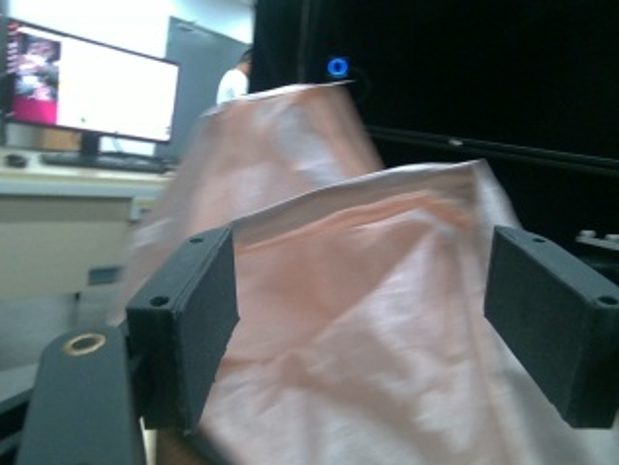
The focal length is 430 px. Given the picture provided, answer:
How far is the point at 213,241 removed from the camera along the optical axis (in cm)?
10.8

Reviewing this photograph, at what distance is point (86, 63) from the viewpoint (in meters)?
1.643

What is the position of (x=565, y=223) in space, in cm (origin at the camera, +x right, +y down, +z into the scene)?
(63.2, -2.2, 102.7)

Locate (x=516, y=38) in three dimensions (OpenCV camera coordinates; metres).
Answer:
(0.541, -0.508, 1.088)

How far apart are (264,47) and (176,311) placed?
60.68 inches

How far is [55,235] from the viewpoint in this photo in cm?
138.7

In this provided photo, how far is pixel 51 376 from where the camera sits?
6.3 cm

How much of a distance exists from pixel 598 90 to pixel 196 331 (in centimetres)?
118.3

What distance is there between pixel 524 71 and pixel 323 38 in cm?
70.4

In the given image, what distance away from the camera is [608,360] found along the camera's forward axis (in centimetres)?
7.3

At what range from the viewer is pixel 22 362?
1.563 m

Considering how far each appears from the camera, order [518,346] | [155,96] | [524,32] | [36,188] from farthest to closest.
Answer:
[155,96] → [36,188] → [524,32] → [518,346]

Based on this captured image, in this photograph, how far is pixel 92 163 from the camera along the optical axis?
5.431ft

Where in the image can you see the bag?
[364,292]

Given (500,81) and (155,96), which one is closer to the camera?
(500,81)

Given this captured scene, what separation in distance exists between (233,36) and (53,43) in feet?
5.463

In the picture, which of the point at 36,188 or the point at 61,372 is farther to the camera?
the point at 36,188

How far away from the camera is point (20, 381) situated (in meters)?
1.463
